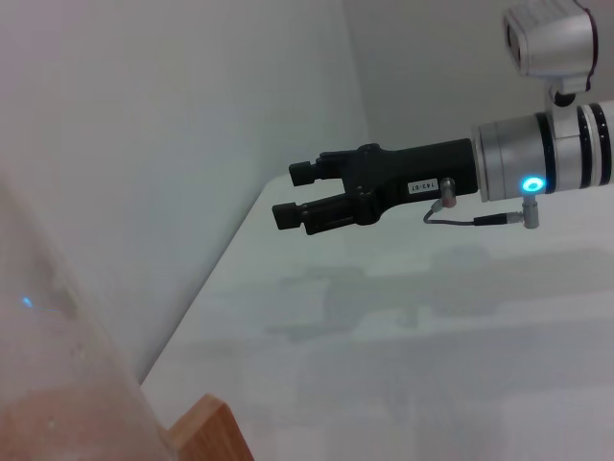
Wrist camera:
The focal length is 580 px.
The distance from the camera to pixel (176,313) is 59.4 cm.
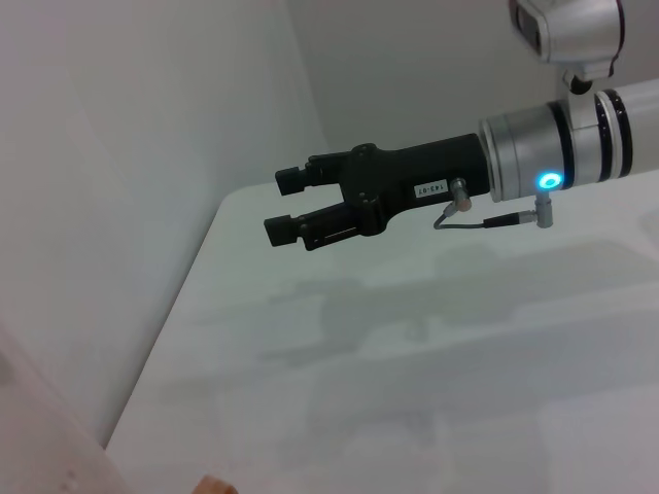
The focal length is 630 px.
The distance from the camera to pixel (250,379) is 48.5 cm.
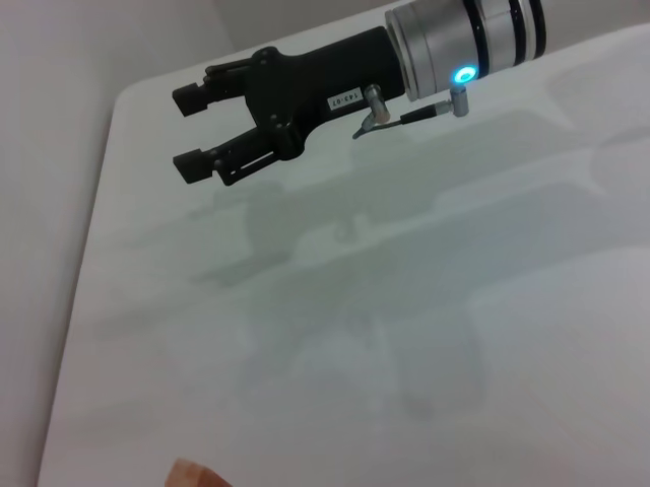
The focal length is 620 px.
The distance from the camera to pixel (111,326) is 48.2 cm.
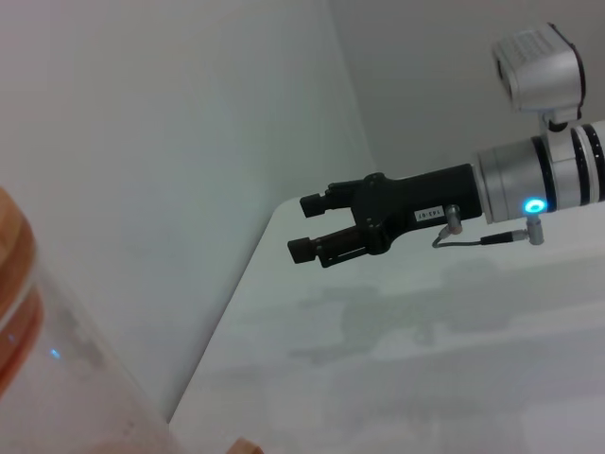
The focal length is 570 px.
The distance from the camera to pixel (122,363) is 50.4 cm.
